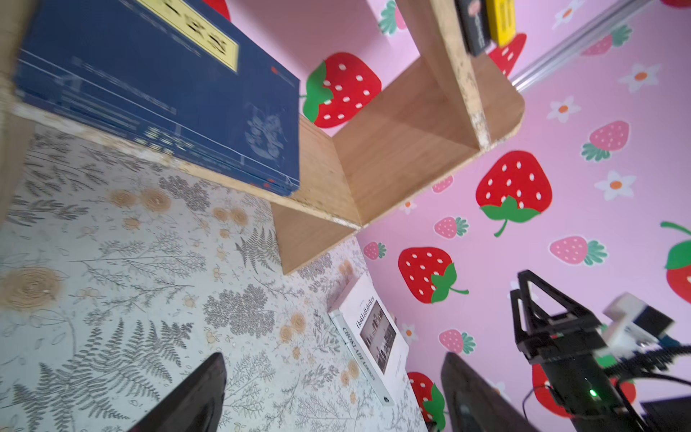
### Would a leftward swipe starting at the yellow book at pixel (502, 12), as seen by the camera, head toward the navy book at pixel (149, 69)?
Yes

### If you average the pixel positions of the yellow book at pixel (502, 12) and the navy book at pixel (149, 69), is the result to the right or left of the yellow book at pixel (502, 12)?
Left

